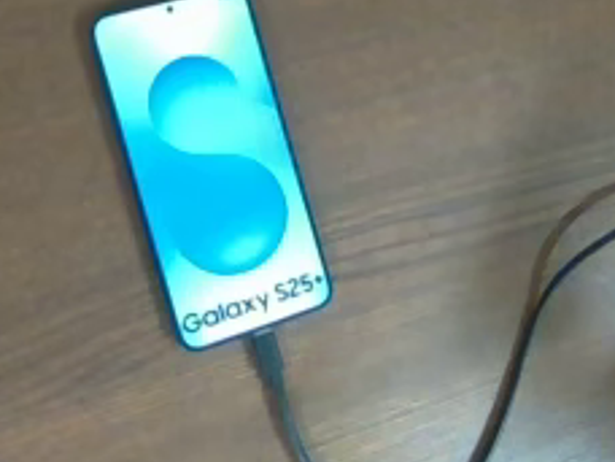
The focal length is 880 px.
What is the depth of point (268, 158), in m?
0.413
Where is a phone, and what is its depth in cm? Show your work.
Position in the image: (225, 212)
Endpoints: (164, 1), (259, 328)
Size in pixels = √((259 − 164)² + (328 − 1)²) = 341 px
Actual size ≈ 15.7 cm
Depth = focal length × actual size / size in pixels = 880 × 15.7 / 341 = 40.5 cm
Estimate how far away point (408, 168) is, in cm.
44.3
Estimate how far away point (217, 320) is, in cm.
40.0
